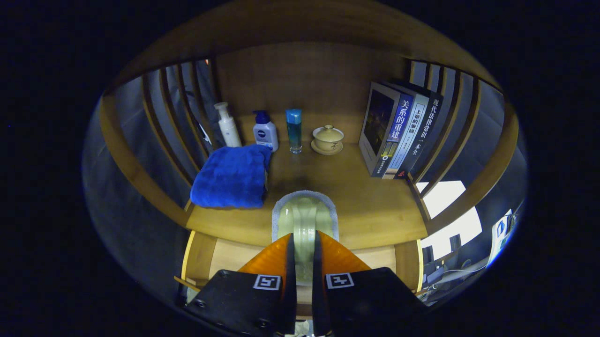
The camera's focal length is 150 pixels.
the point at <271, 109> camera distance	391 millimetres
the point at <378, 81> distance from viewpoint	300 millimetres
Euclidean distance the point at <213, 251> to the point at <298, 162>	369 millimetres
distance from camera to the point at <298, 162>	403 millimetres
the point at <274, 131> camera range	381 millimetres
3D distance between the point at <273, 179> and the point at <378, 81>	407 millimetres
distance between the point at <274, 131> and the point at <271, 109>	84 millimetres
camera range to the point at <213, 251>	306 millimetres
